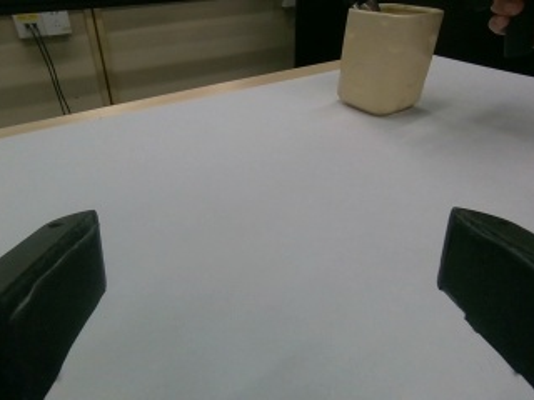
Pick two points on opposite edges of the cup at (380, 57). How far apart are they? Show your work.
Actual span ≈ 9.5 cm
Opposite edges: (342, 51), (427, 65)
Apparent span = √((427 − 342)² + (65 − 51)²) = 86 px
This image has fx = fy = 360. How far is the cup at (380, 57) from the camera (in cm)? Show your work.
Depth = focal length × actual span ÷ apparent span = 360 × 9.5 ÷ 86 = 39.8 cm
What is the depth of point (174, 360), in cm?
17.6
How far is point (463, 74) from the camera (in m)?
0.555
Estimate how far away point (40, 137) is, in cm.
38.3
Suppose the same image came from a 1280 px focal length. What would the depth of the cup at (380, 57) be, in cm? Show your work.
Depth = focal length × actual span ÷ apparent span = 1280 × 9.5 ÷ 86 = 141.4 cm
